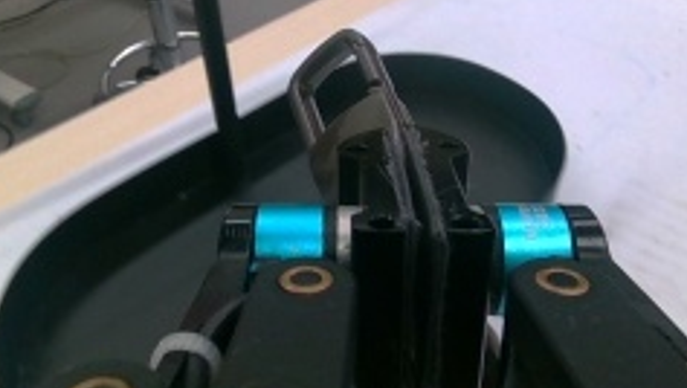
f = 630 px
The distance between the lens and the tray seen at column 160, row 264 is 30.8 centimeters.
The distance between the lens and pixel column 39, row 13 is 179.2 centimeters.
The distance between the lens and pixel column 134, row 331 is 28.1 centimeters.
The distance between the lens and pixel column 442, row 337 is 8.5 centimeters.
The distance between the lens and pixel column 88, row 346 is 27.6 centimeters.
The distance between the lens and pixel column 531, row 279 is 7.6 centimeters.
